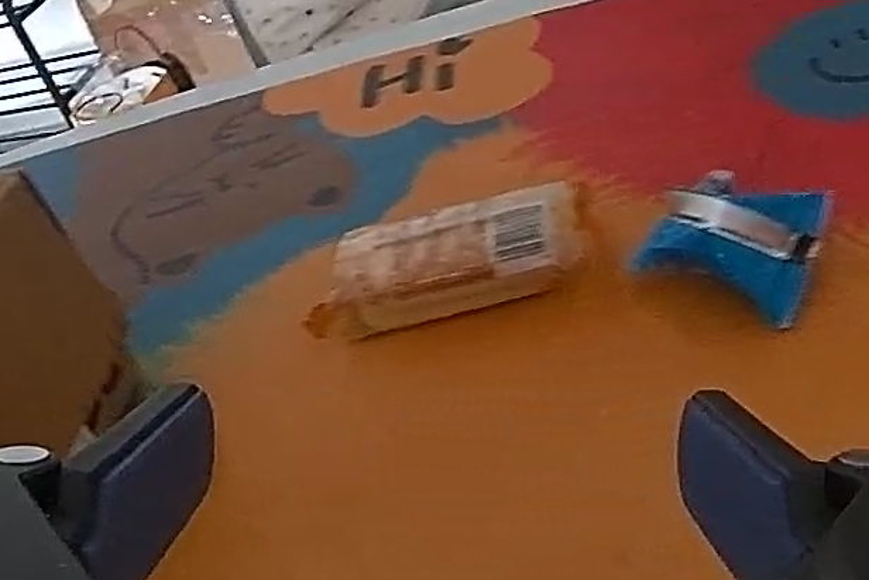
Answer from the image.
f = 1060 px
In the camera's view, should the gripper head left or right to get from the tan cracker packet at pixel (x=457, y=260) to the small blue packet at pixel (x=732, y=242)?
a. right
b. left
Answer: a.
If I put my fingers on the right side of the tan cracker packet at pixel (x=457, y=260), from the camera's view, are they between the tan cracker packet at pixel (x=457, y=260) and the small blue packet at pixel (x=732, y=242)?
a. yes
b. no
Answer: a.
